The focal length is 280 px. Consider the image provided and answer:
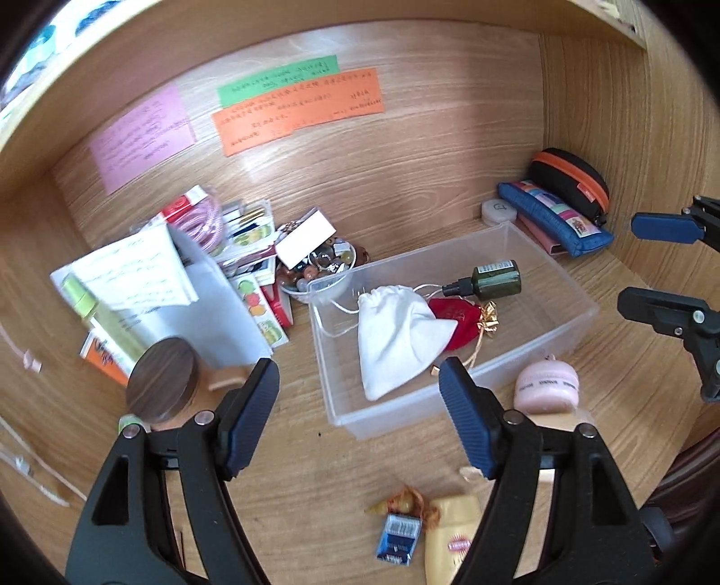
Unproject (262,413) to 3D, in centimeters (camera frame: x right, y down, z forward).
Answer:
(-3.6, 4.5, 9.0)

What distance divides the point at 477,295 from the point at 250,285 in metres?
0.25

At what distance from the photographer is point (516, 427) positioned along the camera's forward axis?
6.5cm

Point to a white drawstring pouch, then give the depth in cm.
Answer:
(396, 333), 25.5 cm

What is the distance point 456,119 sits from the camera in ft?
1.09

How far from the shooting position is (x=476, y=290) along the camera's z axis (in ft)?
0.97

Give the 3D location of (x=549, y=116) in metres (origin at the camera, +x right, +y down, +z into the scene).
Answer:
(0.338, -0.313, 0.331)

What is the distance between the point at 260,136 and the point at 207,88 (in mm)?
97

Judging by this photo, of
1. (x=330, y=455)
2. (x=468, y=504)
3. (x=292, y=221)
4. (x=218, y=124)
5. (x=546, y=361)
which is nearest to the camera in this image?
(x=468, y=504)

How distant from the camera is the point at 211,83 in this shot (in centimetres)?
21.5

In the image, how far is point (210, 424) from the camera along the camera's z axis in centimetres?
6.8

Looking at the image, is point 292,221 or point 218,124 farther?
point 292,221

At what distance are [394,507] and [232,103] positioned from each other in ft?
1.42

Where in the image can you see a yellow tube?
(450, 535)

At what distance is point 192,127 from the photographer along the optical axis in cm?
24.1

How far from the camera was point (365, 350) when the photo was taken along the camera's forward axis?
254 mm

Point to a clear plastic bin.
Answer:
(580, 310)

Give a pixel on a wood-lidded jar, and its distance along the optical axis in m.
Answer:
(162,386), 0.173 m

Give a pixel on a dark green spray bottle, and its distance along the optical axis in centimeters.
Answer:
(490, 279), 28.6 centimeters

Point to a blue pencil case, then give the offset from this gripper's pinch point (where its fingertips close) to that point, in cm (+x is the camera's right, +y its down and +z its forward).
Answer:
(558,216), offset (29.1, -14.5, 18.6)

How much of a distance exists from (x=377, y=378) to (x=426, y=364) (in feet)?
0.16

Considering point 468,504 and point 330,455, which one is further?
point 330,455

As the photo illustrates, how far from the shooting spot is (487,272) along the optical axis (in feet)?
0.95
